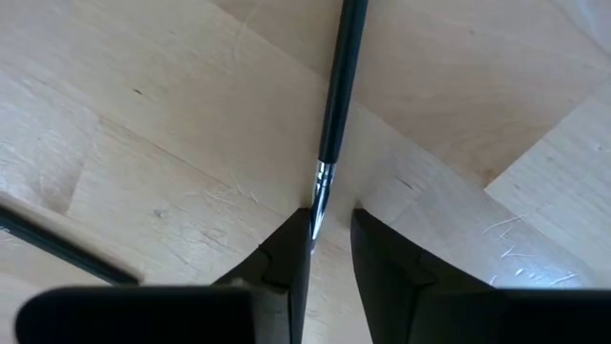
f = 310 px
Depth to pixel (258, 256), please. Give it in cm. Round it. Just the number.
7
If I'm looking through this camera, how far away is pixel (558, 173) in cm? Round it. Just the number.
10
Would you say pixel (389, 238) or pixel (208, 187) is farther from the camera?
pixel (208, 187)
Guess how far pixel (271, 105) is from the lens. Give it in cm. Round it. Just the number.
9
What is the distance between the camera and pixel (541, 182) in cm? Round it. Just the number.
10
